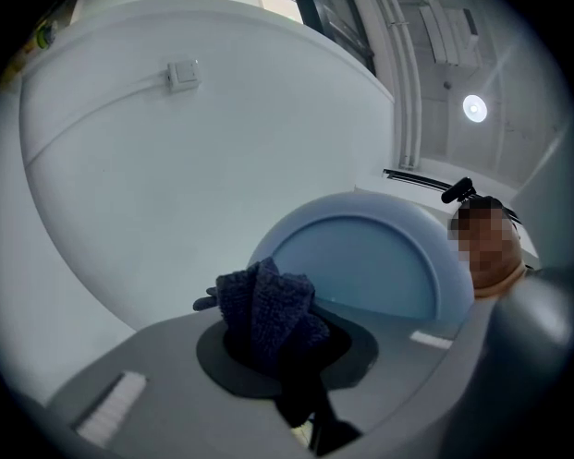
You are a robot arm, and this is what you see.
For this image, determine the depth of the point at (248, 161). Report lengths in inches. Roughly 18.7 inches.
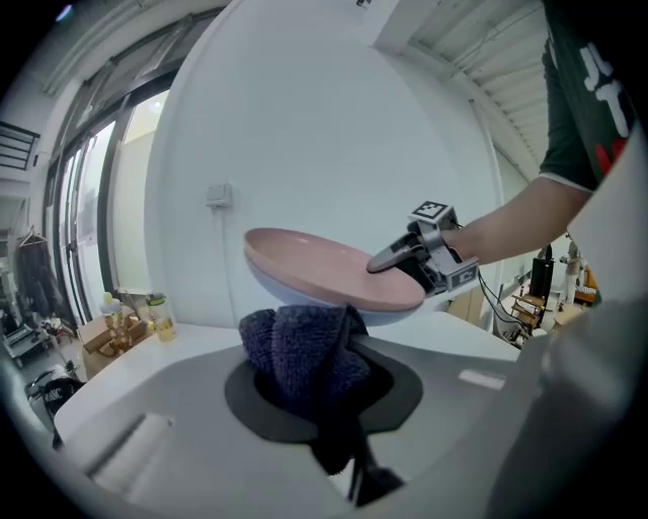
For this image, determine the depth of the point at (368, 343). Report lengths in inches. Roughly 3.2 inches.
